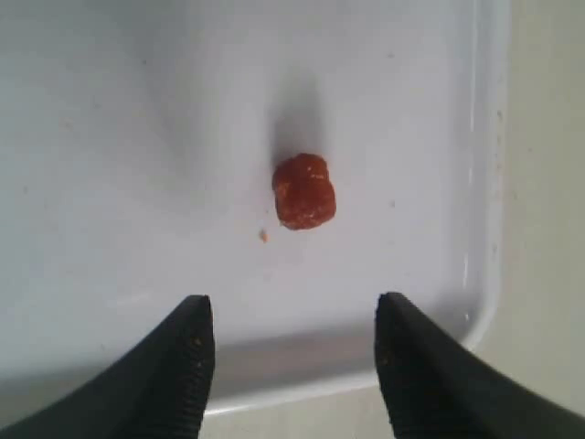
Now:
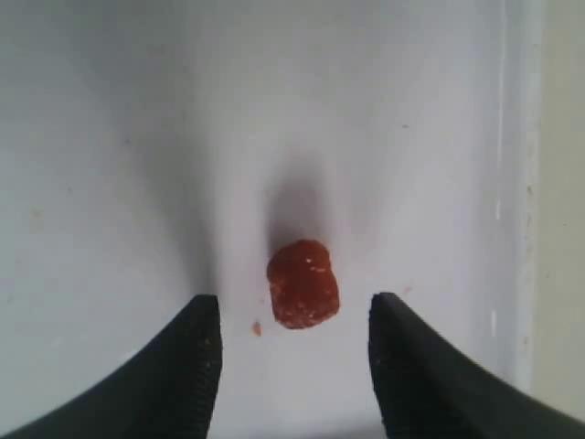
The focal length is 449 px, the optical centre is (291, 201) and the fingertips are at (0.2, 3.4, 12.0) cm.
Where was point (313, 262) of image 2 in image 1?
[313, 171]
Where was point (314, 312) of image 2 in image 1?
[315, 213]
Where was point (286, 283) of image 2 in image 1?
[290, 186]
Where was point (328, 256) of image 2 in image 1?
[326, 166]
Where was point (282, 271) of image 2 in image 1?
[287, 177]
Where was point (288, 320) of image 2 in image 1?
[292, 220]
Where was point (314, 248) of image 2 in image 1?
[314, 159]
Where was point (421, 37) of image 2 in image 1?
out of view
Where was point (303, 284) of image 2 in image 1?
[305, 189]
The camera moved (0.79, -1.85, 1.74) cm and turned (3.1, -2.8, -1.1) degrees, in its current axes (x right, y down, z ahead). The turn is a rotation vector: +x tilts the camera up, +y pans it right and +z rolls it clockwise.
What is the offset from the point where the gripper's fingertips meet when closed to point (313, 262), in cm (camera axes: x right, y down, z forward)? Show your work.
Match in image 1: (313, 171)
Lens distortion: small
Without the rotation = (313, 171) rotated by (-3.1, 2.8, 1.1) degrees = (335, 196)
Shift in y = 196 - 262 = -66 px
Pixels from centre = 196 - 201 = -5 px
Depth = (focal length · move down - pixels from centre · move ahead) / shift = (449 · (-1.85) - (-5) · 1.74) / (-66) = (-830.65 - (-8.7)) / (-66) = -821.95 / (-66) = 12.5 cm
Right of the camera = (x - centre x) · depth / focal length = (313 - 291) · 12.5 / 449 = 0.6 cm
Down from the camera = (y - centre y) · depth / focal length = (262 - 201) · 12.5 / 449 = 1.7 cm
From the fingertips = (right, down, depth) - fingertips = (0.6, 1.7, 12.5) - (0.2, 3.4, 12.0) = (0.4, -1.7, 0.5) cm
If I closed now, would that point be between the fingertips? maybe
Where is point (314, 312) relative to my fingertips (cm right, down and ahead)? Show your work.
Match in image 1: (315, 213)
Lens distortion: small
Without the rotation = (315, 213) rotated by (-3.1, 2.8, 1.1) degrees = (337, 238)
Shift in y = 238 - 312 = -74 px
Pixels from centre = 238 - 201 = 37 px
Depth = (focal length · move down - pixels from centre · move ahead) / shift = (449 · (-1.85) - 37 · 1.74) / (-74) = (-830.65 - 64.38) / (-74) = -895.03 / (-74) = 12.1 cm
Right of the camera = (x - centre x) · depth / focal length = (314 - 291) · 12.1 / 449 = 0.6 cm
Down from the camera = (y - centre y) · depth / focal length = (312 - 201) · 12.1 / 449 = 3.0 cm
From the fingertips = (right, down, depth) - fingertips = (0.6, 3.0, 12.1) - (0.2, 3.4, 12.0) = (0.4, -0.4, 0.1) cm
If I closed now, would that point be between the fingertips? yes
